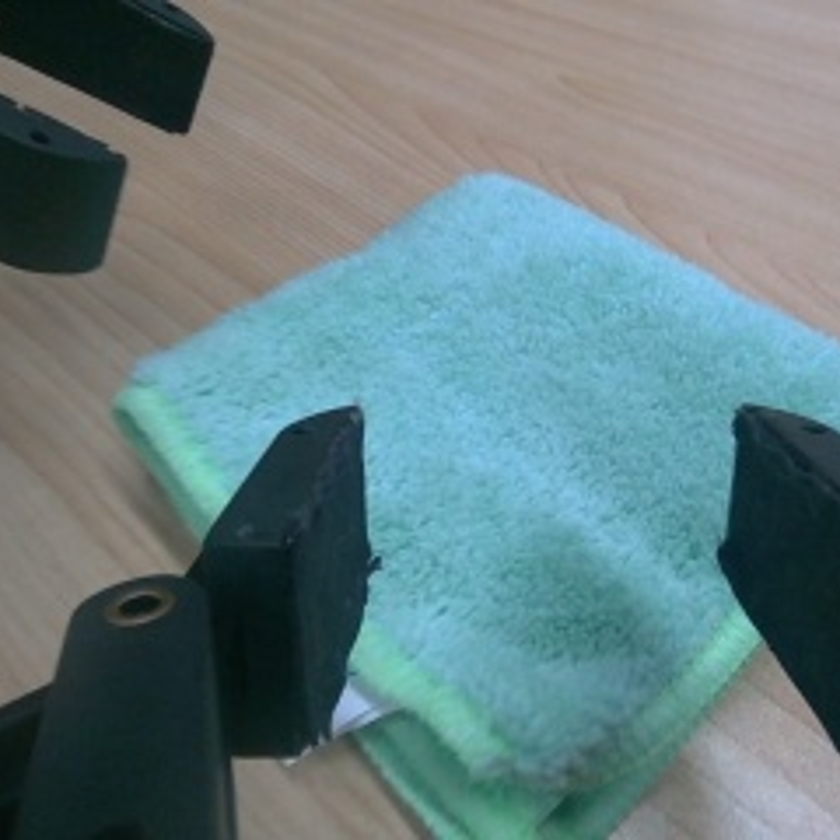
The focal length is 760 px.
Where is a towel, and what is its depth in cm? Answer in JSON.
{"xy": [544, 358], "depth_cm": 16.3}
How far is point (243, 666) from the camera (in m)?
0.07
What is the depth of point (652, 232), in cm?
22.9
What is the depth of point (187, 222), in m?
0.25
